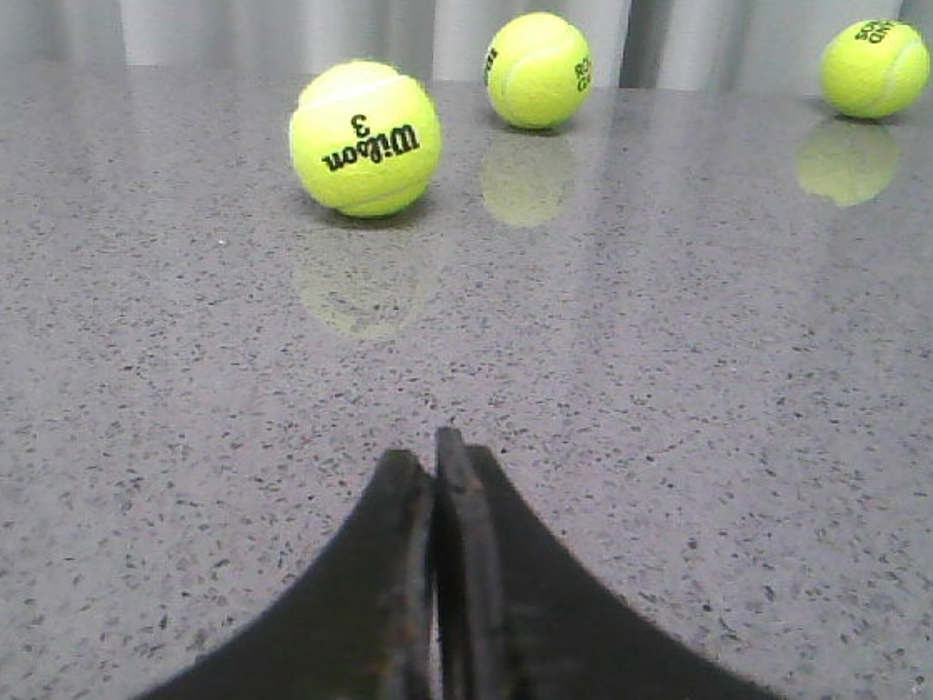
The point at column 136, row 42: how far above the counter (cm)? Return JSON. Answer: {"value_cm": 1.6}
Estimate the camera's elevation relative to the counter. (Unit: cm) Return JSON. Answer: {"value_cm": 14.3}
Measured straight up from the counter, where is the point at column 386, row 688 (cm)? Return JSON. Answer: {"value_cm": 8.8}
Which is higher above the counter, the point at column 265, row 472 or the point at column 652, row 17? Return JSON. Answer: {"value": "point at column 652, row 17"}
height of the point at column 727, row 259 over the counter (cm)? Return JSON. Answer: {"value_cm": 0.0}
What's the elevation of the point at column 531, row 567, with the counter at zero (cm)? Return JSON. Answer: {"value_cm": 8.0}
